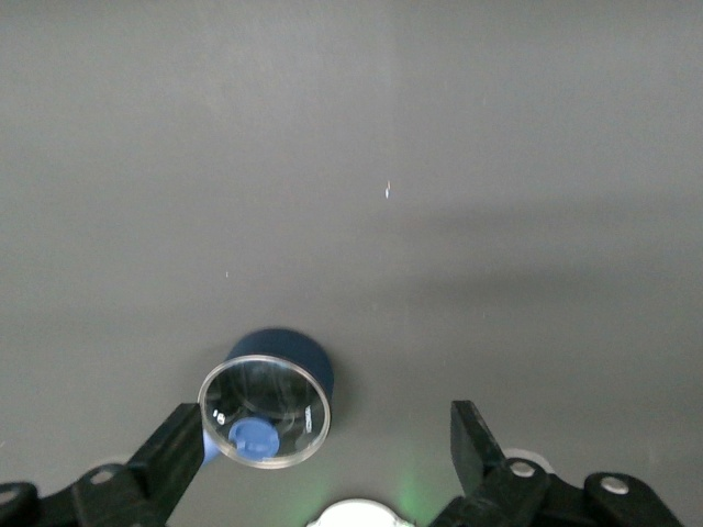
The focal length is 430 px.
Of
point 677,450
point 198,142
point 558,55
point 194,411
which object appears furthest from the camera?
point 677,450

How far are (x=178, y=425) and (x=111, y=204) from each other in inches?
19.96

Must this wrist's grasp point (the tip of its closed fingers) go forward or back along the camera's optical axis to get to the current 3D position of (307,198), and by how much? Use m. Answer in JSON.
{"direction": "forward", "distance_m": 0.366}

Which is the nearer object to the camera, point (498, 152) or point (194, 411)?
point (194, 411)

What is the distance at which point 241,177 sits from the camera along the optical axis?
0.53m

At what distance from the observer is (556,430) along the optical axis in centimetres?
62.8

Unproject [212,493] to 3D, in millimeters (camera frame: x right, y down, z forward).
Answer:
(-239, 379, 708)

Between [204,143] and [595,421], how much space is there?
26.07 inches

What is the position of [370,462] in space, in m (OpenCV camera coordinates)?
(0.024, 0.307, 0.667)

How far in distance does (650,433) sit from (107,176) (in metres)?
0.83

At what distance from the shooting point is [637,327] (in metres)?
0.56

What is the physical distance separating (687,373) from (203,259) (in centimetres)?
68.0

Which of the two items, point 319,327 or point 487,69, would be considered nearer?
point 487,69

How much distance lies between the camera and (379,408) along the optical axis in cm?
63.1

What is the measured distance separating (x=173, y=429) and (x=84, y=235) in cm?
53.9

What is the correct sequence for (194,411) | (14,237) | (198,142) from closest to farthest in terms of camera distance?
1. (194,411)
2. (198,142)
3. (14,237)

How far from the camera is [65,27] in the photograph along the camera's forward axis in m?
0.48

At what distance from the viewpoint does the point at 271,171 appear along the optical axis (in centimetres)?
52.1

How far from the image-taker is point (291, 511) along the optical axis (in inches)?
28.01

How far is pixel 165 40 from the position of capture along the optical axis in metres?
0.48

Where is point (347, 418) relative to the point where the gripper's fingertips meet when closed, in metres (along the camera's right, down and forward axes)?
(-0.001, 0.165, 0.476)

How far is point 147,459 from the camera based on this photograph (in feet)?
0.38

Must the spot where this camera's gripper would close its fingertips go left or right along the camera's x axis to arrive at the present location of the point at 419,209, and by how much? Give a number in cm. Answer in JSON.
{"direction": "right", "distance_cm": 8.9}

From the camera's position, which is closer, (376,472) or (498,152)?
(498,152)

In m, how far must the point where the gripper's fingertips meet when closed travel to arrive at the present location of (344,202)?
0.39

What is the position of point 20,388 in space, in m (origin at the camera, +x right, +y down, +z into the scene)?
(-0.519, 0.186, 0.654)

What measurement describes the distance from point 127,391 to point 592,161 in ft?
2.35
